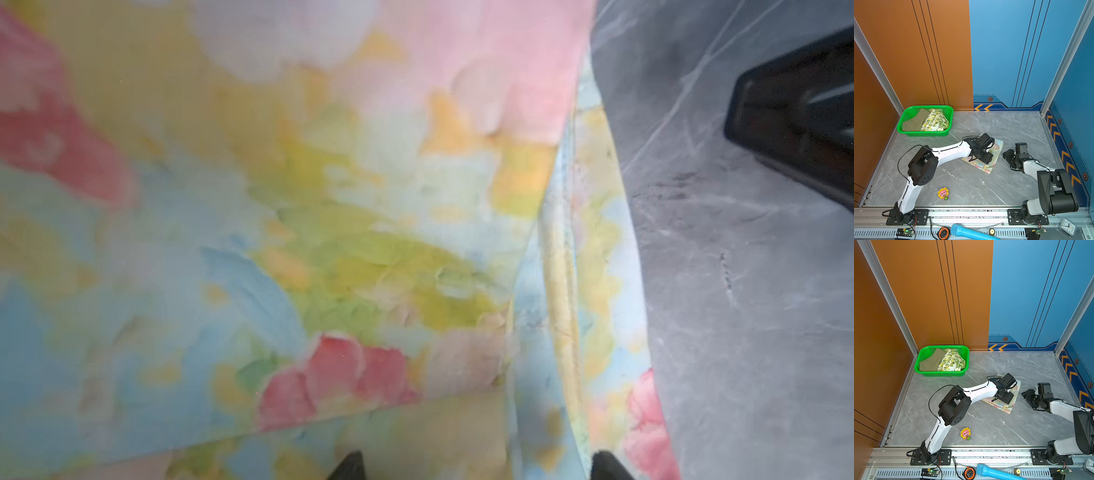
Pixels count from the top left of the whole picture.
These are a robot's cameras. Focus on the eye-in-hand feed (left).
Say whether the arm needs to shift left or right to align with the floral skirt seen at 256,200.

left

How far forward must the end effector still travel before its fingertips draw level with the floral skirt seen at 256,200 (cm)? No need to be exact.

3

